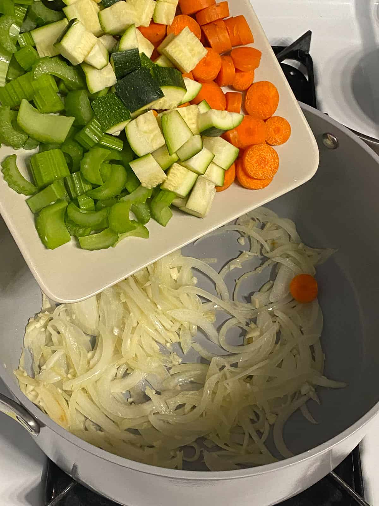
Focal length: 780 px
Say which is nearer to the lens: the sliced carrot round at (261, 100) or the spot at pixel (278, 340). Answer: the sliced carrot round at (261, 100)
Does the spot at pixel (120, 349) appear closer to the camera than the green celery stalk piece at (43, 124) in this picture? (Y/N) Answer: N
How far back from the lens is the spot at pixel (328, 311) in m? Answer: 0.697 m
